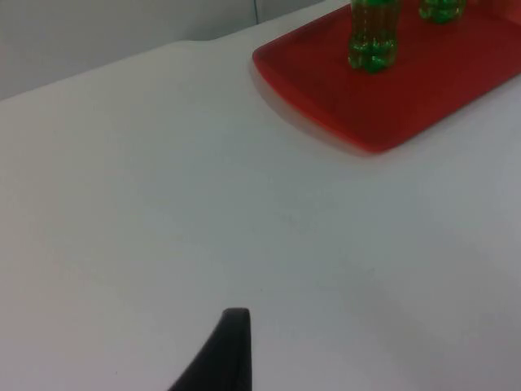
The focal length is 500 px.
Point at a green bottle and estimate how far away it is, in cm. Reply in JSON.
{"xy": [438, 11], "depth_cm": 70.0}
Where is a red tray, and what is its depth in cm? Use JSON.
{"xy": [451, 63], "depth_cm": 64.7}
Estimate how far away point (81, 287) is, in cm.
47.7
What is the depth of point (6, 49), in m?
0.65
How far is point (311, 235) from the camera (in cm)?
49.3
